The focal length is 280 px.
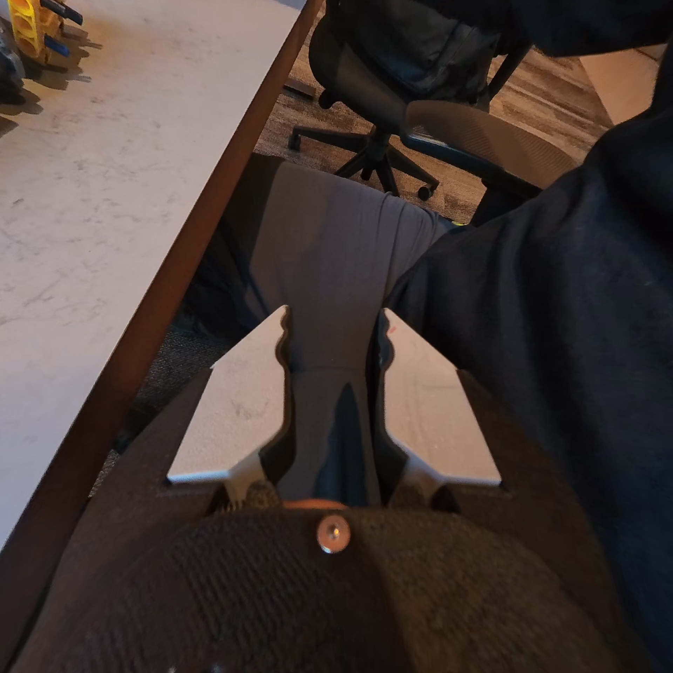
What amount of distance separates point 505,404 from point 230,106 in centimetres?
22.0

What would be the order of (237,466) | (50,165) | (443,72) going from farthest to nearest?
(443,72) → (50,165) → (237,466)

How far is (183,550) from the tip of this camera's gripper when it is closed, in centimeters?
11.9

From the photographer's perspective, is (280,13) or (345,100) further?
(345,100)

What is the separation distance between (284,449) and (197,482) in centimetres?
2.0

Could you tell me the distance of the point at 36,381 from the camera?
0.087 m

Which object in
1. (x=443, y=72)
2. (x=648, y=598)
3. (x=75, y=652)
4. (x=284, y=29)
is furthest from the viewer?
(x=443, y=72)

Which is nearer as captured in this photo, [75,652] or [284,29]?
[75,652]

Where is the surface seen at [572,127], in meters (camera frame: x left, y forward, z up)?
(-1.827, 2.185, 1.615)

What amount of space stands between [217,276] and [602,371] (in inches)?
11.48

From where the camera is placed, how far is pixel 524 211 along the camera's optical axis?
0.174 metres

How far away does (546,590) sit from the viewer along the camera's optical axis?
0.044m

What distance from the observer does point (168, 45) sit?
0.175m

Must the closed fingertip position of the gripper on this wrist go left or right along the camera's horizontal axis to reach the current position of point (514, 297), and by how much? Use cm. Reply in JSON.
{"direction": "right", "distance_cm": 9.2}

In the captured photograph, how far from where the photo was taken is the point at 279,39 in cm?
21.4

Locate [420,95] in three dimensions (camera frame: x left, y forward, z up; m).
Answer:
(-0.215, 0.726, 0.621)

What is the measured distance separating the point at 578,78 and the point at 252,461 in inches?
173.33

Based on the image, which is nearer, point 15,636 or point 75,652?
point 75,652

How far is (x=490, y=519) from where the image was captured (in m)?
0.055

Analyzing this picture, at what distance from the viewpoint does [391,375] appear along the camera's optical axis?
9.1cm

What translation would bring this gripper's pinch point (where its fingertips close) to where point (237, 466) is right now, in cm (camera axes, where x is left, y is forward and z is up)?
(2.2, -8.8, -4.5)

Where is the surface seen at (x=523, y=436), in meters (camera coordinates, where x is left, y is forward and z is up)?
(-0.048, 0.072, -0.025)

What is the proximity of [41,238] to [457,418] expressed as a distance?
15.7 cm

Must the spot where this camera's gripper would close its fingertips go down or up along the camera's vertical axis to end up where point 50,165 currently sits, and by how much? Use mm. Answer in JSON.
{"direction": "up", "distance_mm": 57}

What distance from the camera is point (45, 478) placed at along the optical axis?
0.079 m

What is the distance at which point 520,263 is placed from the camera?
15.2 centimetres

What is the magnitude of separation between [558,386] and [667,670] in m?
0.087
